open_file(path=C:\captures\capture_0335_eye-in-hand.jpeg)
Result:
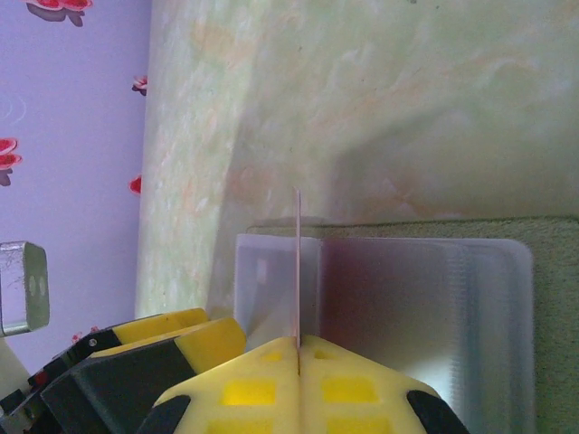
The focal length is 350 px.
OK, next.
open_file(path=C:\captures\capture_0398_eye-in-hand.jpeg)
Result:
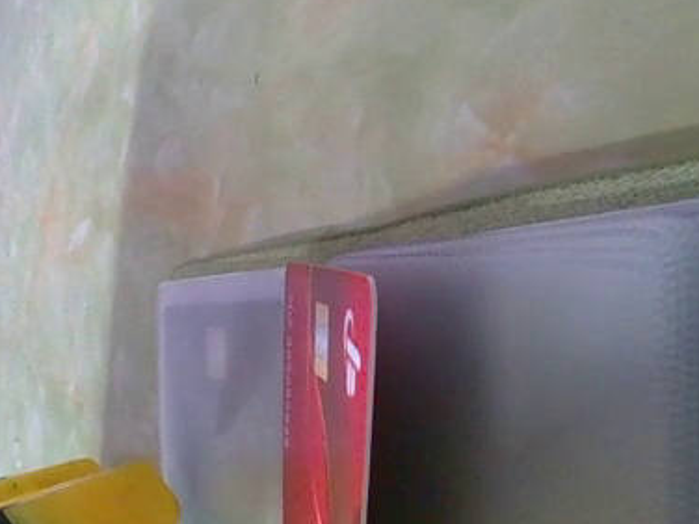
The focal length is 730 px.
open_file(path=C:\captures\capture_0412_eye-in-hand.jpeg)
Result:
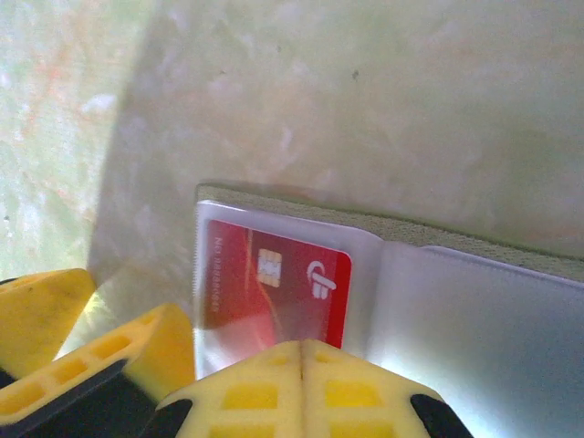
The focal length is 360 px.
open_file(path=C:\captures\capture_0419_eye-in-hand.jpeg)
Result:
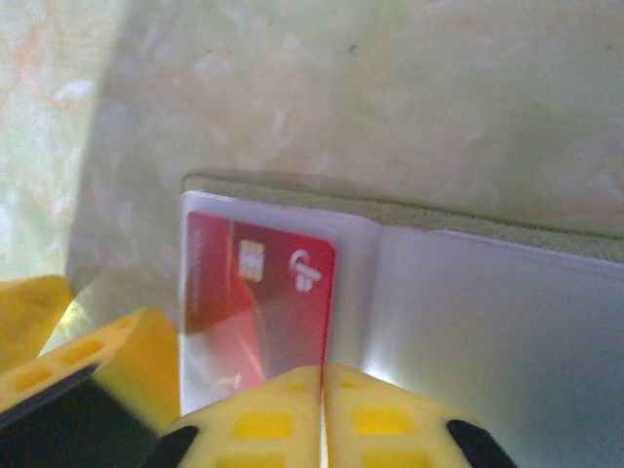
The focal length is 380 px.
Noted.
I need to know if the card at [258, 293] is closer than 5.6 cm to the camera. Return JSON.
{"result": false}
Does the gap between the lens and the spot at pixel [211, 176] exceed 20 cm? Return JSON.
{"result": false}
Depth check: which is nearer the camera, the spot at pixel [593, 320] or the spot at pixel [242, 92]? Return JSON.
{"result": "spot at pixel [593, 320]"}
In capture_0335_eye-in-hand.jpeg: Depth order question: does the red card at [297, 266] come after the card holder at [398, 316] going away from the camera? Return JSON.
{"result": true}
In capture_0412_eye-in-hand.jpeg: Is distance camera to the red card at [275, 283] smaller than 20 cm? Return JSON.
{"result": true}
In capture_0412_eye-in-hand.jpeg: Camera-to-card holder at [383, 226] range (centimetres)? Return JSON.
{"result_cm": 10.1}
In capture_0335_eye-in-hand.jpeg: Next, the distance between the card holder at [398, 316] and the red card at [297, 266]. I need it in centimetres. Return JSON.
{"result_cm": 5.1}
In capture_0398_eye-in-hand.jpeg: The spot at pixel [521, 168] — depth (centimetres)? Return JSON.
{"result_cm": 9.9}
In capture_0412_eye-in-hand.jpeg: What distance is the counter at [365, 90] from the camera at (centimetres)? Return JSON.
{"result_cm": 9.9}
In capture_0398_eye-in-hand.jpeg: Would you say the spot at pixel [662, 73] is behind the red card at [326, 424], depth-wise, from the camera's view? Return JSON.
{"result": false}
